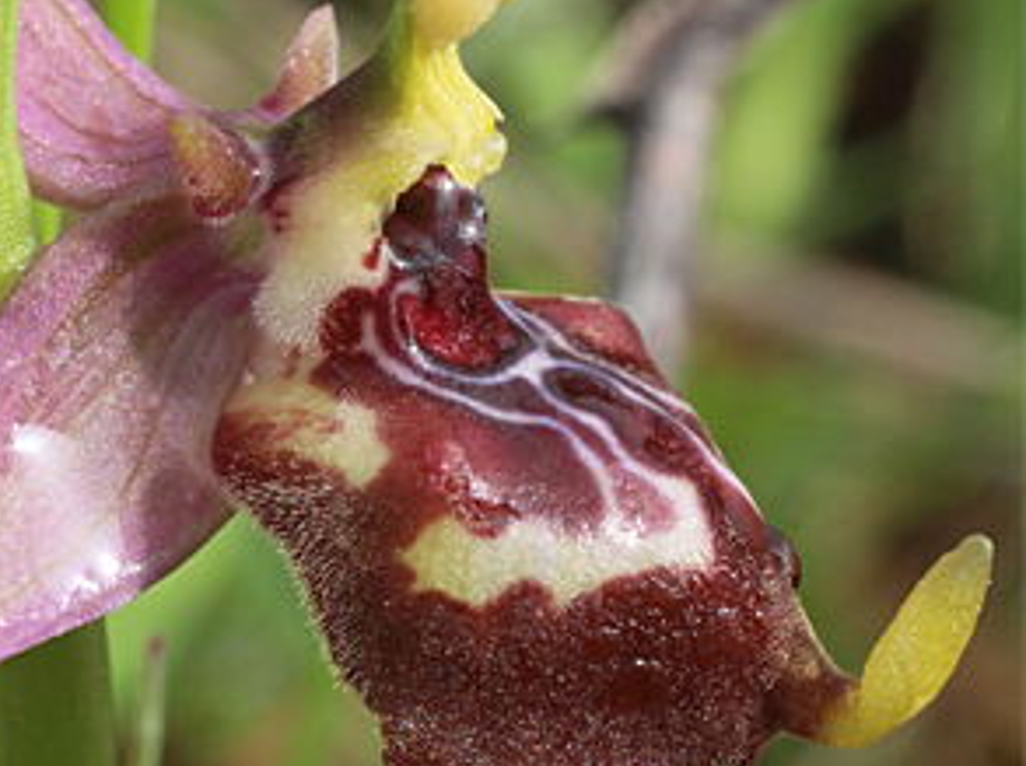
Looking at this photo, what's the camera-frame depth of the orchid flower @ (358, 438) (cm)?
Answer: approximately 6.9 cm
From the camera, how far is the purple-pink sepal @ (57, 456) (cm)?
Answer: approximately 6.9 cm
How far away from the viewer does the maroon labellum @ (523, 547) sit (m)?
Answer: approximately 0.068 m
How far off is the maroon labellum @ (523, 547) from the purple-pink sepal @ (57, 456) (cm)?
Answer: approximately 1.0 cm
